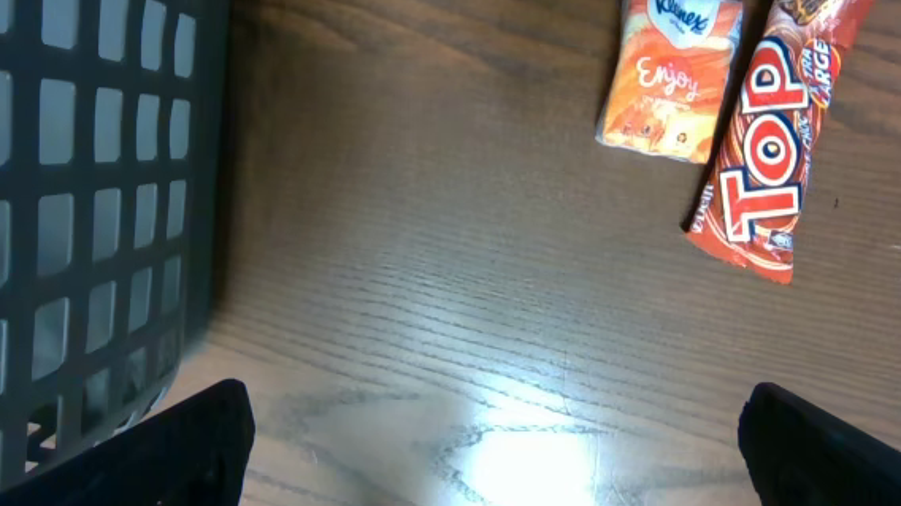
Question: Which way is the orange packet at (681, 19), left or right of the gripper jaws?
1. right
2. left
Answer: 1.

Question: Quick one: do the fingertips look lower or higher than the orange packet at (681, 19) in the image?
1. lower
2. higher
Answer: 1.

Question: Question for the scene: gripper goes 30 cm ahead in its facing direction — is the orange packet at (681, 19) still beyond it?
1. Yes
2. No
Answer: 2.

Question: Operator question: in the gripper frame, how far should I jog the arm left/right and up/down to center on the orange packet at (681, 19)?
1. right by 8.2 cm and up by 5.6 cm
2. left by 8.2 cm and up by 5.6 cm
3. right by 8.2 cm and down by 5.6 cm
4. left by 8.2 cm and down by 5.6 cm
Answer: 1.

